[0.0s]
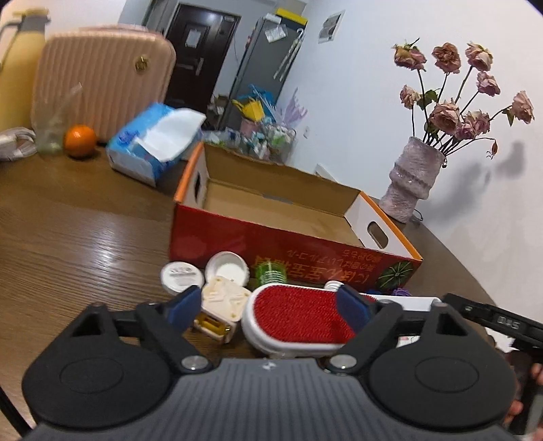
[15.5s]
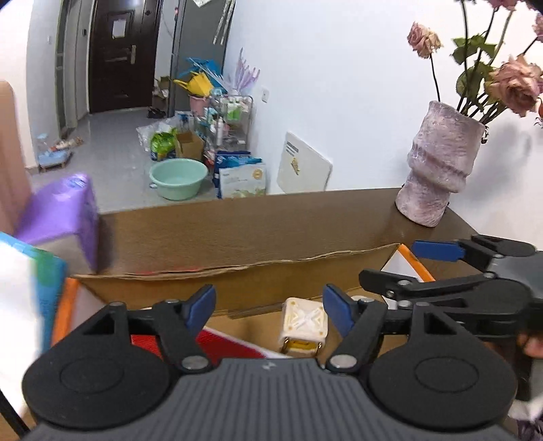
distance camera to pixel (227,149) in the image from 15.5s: 182.8 cm.
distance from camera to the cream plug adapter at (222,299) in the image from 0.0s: 19.7 cm.
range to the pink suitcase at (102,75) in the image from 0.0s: 33.1 cm.
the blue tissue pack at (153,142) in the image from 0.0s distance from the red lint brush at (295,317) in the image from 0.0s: 31.9 cm.
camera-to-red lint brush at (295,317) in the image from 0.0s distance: 17.4 cm.
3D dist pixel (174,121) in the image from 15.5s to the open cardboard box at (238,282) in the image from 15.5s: 243.9 cm.
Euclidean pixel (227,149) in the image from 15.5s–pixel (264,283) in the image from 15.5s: 175.1 cm.
